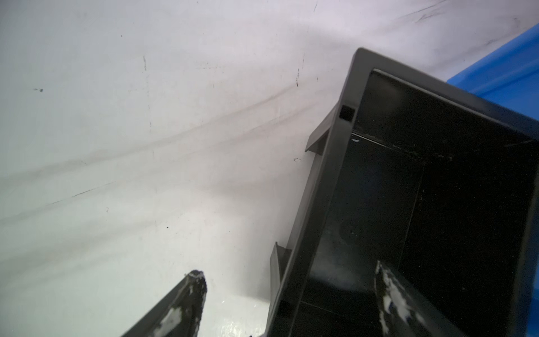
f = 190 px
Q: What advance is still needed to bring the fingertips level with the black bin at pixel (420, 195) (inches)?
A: 3 in
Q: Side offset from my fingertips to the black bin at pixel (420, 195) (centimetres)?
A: right: 12 cm
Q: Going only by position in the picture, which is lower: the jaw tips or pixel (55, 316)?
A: pixel (55, 316)
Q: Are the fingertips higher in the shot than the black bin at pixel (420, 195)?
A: no
